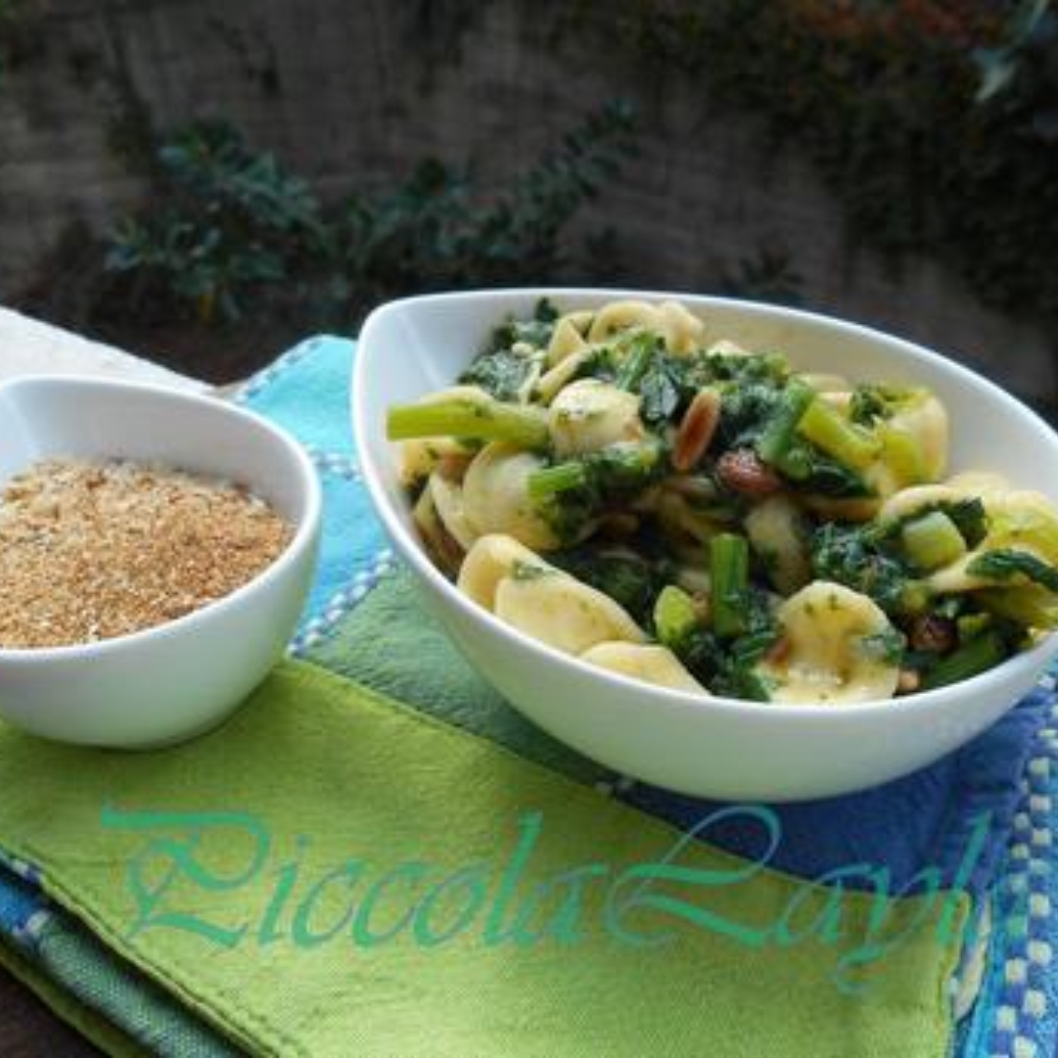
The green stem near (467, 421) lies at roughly 48.5 centimeters from the camera.
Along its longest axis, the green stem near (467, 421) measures 3.6 centimeters.
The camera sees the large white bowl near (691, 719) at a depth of 42.1 centimeters.
